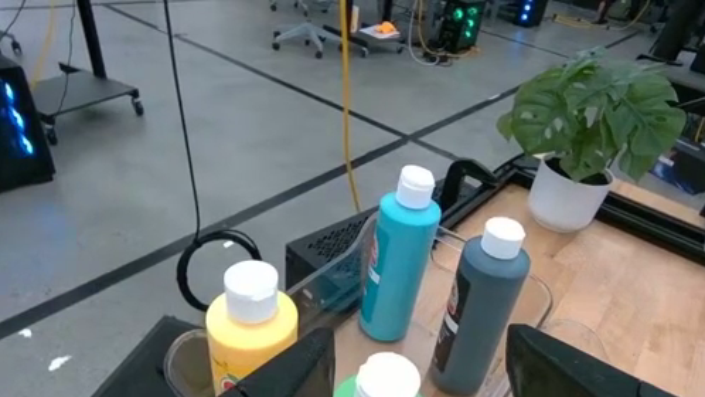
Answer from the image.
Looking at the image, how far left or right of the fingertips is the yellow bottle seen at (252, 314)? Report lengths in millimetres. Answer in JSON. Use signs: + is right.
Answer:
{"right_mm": -72}
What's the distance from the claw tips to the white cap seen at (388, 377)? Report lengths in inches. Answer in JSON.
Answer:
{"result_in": 3.6}
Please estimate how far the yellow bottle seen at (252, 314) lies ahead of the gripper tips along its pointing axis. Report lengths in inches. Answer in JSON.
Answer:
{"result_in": 4.4}
